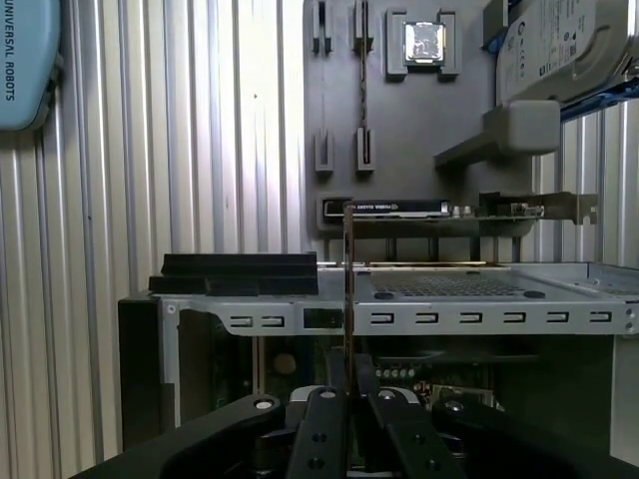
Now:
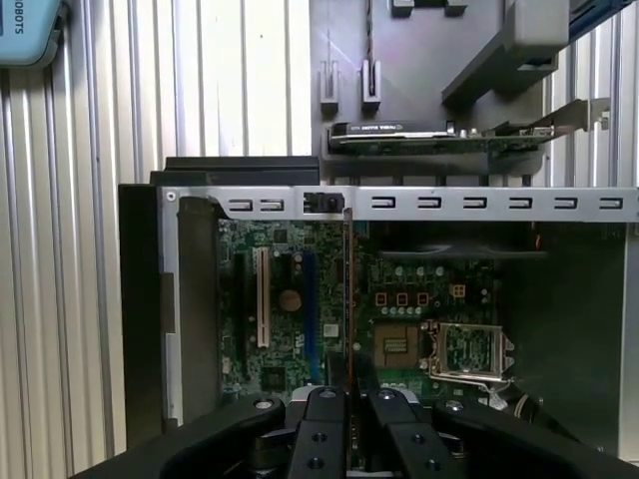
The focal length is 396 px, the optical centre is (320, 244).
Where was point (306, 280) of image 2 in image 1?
[301, 345]
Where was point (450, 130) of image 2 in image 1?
[444, 209]
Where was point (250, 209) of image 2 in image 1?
[250, 325]
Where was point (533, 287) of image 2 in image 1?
hidden
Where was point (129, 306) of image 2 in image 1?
[129, 418]
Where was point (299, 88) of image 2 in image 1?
[293, 150]
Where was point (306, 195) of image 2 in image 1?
[306, 310]
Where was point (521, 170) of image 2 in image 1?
[511, 232]
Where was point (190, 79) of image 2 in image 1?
[183, 140]
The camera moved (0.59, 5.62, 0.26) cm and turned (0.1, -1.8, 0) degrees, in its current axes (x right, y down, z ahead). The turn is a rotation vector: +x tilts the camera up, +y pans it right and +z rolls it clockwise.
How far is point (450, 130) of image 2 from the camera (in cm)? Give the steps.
In image 1: (444, 209)
Lens distortion: small
Without the rotation = (444, 209) rotated by (-0.1, 1.8, 0) degrees = (458, 209)
Disparity in y = 209 − 130 = 79 px
Pixels from centre = 209 − 244 = -35 px
Depth = (focal length × move down − pixels from centre × move ahead) / disparity = (396 × 5.62 − (-35) × 0.26) / 79 = (2225.52 − (-9.1)) / 79 = 2234.62 / 79 = 28.3 cm
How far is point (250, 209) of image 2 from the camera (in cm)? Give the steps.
In image 1: (250, 325)
Lens distortion: small
Without the rotation = (250, 325) rotated by (-0.1, 1.8, 0) degrees = (263, 325)
Disparity in y = 325 − 209 = 116 px
Pixels from centre = 325 − 244 = 81 px
Depth = (focal length × move down − pixels from centre × move ahead) / disparity = (396 × 5.62 − 81 × 0.26) / 116 = (2225.52 − 21.06) / 116 = 2204.46 / 116 = 19.0 cm
